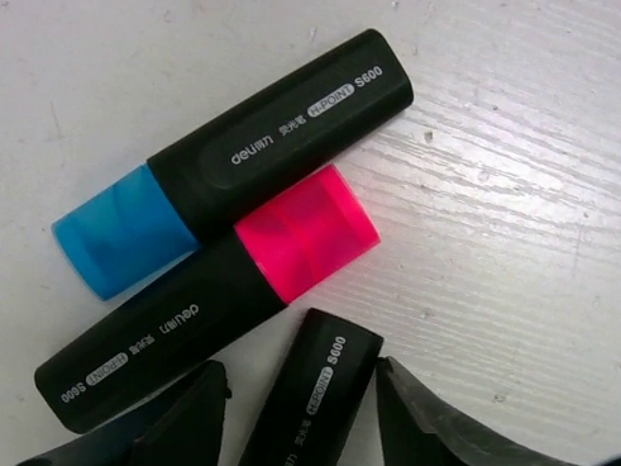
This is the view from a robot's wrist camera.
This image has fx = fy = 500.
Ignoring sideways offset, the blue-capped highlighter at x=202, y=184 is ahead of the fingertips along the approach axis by 2.8 centimeters.
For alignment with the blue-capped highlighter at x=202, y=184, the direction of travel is left.
